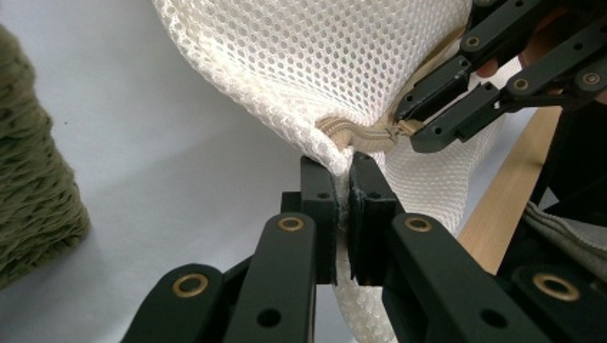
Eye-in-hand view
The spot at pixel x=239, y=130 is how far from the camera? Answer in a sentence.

The spot at pixel x=239, y=130 sits about 6.8 inches away.

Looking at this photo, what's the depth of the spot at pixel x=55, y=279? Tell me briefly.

4.6 inches from the camera.

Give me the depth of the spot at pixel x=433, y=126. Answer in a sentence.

The spot at pixel x=433, y=126 sits about 5.6 inches away.

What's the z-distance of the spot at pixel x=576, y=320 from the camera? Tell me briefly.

2.0 inches from the camera.

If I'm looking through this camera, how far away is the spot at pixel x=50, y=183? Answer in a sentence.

Its depth is about 2.8 inches.

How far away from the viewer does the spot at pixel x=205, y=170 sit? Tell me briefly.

Around 6.2 inches.

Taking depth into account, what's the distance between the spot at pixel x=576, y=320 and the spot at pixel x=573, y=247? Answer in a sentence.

The distance is about 11.6 inches.

